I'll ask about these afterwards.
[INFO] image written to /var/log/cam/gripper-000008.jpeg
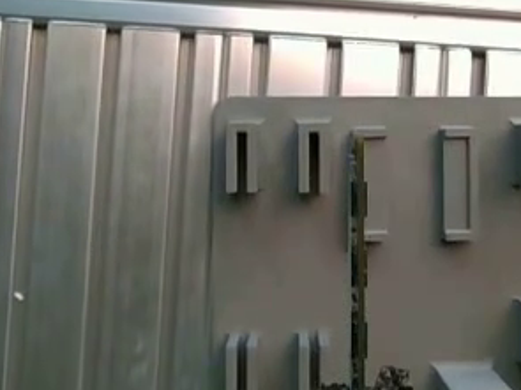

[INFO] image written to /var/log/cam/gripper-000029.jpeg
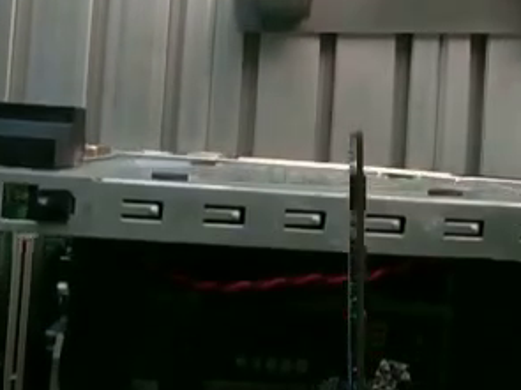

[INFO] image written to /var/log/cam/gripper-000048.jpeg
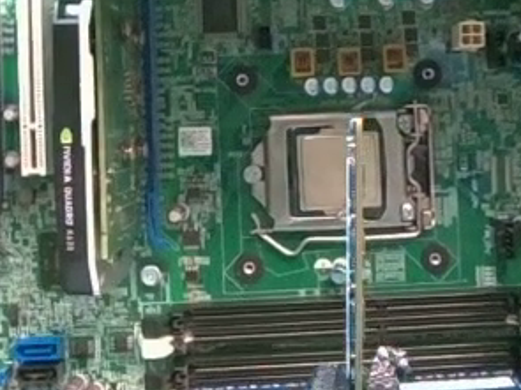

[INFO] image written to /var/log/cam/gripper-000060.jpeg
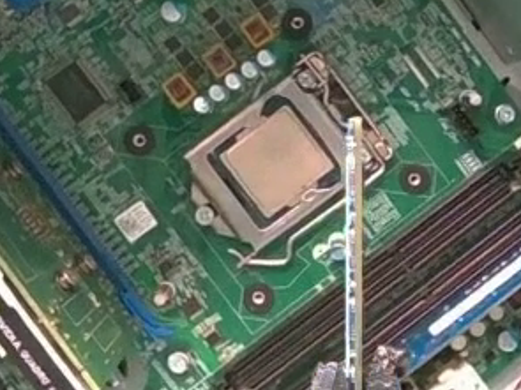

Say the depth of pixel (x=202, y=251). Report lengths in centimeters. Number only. 27.4
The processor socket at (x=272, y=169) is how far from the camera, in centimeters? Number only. 26.4
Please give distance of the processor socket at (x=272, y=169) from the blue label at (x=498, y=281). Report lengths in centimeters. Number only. 9.1
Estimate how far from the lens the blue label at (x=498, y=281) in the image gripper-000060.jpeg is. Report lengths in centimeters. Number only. 25.0
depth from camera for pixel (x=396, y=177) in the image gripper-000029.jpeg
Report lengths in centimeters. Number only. 32.6
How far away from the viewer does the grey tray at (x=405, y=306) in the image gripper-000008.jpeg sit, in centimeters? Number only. 37.1
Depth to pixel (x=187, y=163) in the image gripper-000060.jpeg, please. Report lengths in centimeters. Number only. 27.1
